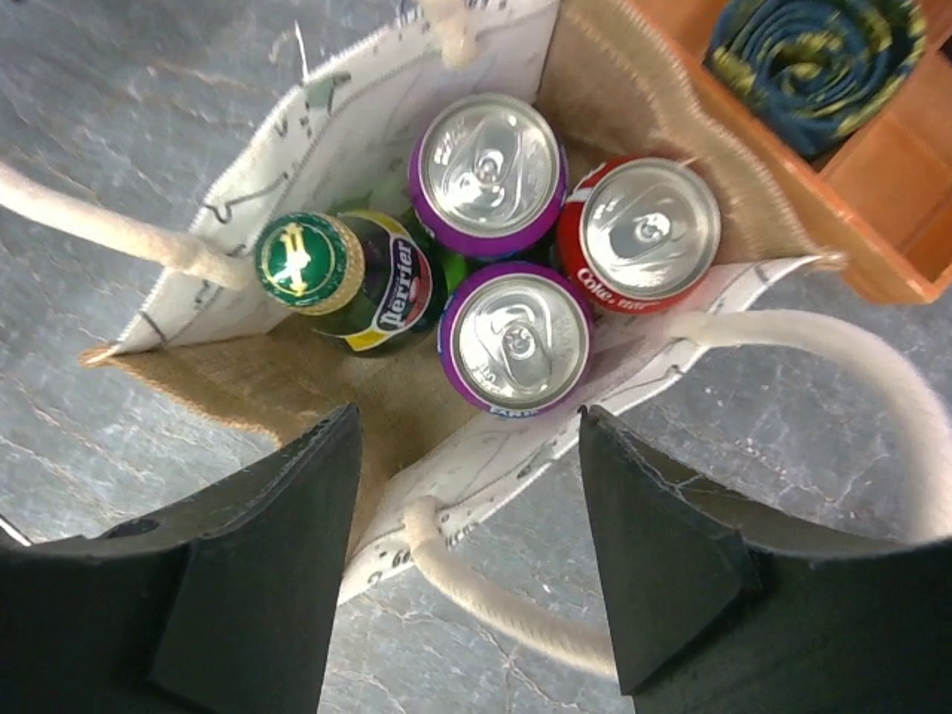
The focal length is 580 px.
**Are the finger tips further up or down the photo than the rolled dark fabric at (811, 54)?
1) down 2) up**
1) down

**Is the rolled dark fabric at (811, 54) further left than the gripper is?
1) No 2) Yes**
1) No

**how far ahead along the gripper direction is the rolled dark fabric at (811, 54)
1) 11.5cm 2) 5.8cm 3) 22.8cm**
3) 22.8cm

